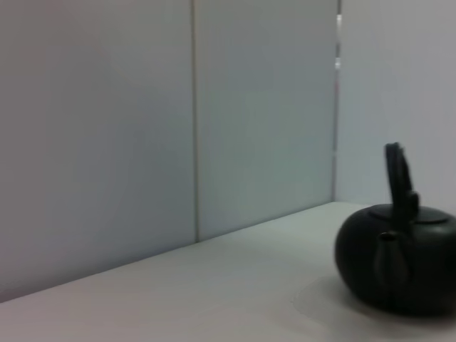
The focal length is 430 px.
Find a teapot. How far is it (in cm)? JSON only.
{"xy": [396, 247], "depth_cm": 33.5}
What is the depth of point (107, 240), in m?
0.52
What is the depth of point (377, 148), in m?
0.85
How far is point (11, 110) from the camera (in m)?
0.43
